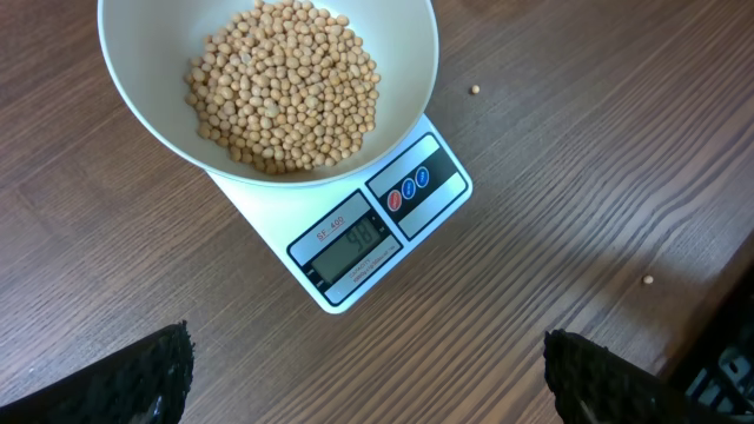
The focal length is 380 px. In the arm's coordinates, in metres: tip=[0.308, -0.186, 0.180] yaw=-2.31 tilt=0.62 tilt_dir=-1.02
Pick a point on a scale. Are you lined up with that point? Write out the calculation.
Scale: pixel (342, 229)
Going straight down, the gripper lands at: (326, 295)
Offset right in the picture ≈ 0.009 m
Offset up in the picture ≈ 0.046 m
Picture right, in the arm's axes = (cos(yaw), sin(yaw)) = (cos(-2.31), sin(-2.31)) = (-0.674, -0.739)
Picture up, in the arm's axes = (-sin(yaw), cos(yaw)) = (0.739, -0.674)
Move = offset right × picture right + offset up × picture up = 0.009 × (-0.674, -0.739) + 0.046 × (0.739, -0.674) = (0.028, -0.038) m
Target = tip + move = (0.308, -0.186) + (0.028, -0.038) = (0.336, -0.224) m
Distance to move = √(0.028² + (-0.038)²) = 0.047 m
Lined up (within 0.02 m)? 0.047 ≥ 0.02, so no
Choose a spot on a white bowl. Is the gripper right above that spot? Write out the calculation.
White bowl: pixel (153, 30)
Going straight down, the gripper lands at: (326, 295)
Offset right in the picture ≈ -0.102 m
Offset up in the picture ≈ 0.148 m
Picture right, in the arm's axes = (cos(yaw), sin(yaw)) = (cos(-2.31), sin(-2.31)) = (-0.674, -0.739)
Picture up, in the arm's axes = (-sin(yaw), cos(yaw)) = (0.739, -0.674)
Move = offset right × picture right + offset up × picture up = -0.102 × (-0.674, -0.739) + 0.148 × (0.739, -0.674) = (0.178, -0.024) m
Target = tip + move = (0.308, -0.186) + (0.178, -0.024) = (0.486, -0.210) m
Distance to move = √(0.178² + (-0.024)²) = 0.180 m
Lined up (within 0.02 m)? 0.180 ≥ 0.02, so no
